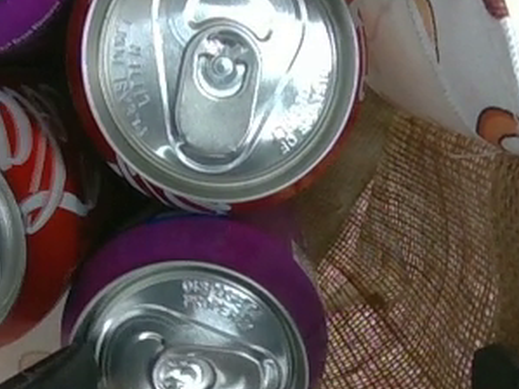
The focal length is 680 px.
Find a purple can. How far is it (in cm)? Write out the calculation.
Location: (195, 311)
Endpoints: (99, 375), (321, 306)
Apparent size = √((321 − 99)² + (375 − 306)²) = 232 px
Real size ≈ 4.7 cm
Depth = focal length × real size / apparent size = 680 × 4.7 / 232 = 13.8 cm
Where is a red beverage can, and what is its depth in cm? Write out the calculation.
Location: (214, 54)
Endpoints: (68, 58), (363, 58)
Apparent size = 363 − 68 = 295 px
Real size ≈ 5.5 cm
Depth = focal length × real size / apparent size = 680 × 5.5 / 295 = 12.7 cm
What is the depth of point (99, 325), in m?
0.133
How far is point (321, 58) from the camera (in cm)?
12.7
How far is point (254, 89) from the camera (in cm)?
12.6
